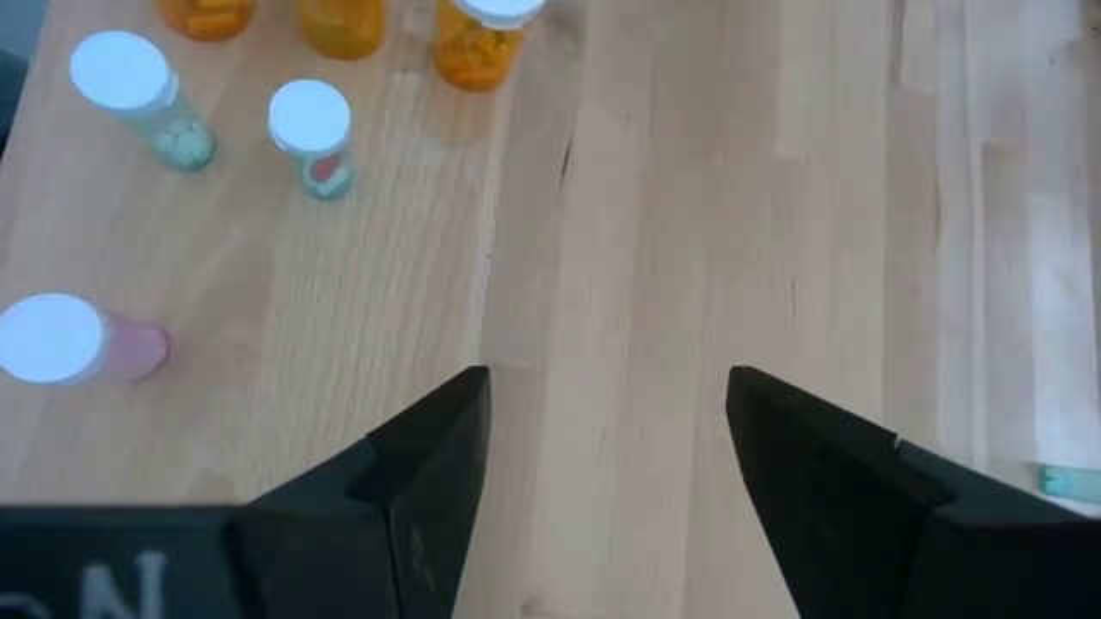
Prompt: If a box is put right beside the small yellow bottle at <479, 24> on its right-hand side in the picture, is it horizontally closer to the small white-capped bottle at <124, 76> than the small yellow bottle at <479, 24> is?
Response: No

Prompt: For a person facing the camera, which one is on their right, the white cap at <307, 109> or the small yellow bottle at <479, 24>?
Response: The white cap

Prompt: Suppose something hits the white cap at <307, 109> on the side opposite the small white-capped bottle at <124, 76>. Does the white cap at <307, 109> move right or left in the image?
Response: Left

